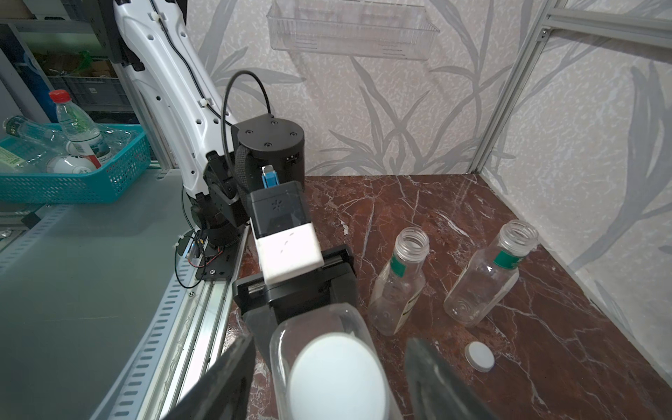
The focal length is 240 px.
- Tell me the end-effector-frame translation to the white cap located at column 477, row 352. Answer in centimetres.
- Right 24.1 cm, then down 27.5 cm, then forward 18.9 cm
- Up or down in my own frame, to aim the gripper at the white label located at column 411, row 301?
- Down
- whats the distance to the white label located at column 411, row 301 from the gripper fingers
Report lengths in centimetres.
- 28.1 cm
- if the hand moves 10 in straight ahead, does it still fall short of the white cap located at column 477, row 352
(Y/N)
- N
